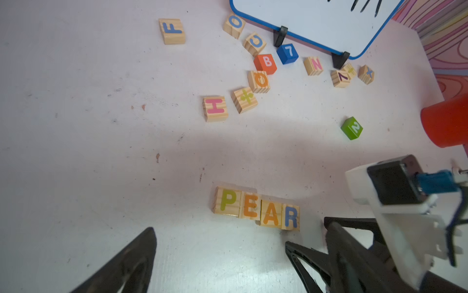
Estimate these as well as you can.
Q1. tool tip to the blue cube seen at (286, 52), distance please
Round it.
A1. 30 centimetres

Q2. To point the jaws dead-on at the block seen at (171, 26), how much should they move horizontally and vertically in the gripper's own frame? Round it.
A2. Left by 9 centimetres and up by 12 centimetres

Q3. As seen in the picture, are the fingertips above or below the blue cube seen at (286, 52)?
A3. Below

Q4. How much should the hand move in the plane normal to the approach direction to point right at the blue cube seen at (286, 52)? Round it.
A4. Right by 10 centimetres and up by 9 centimetres

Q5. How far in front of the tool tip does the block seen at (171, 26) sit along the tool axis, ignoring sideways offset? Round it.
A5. 21 centimetres

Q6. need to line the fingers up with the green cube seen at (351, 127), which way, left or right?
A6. Right

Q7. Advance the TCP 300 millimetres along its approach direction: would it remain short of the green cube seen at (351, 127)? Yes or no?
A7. No

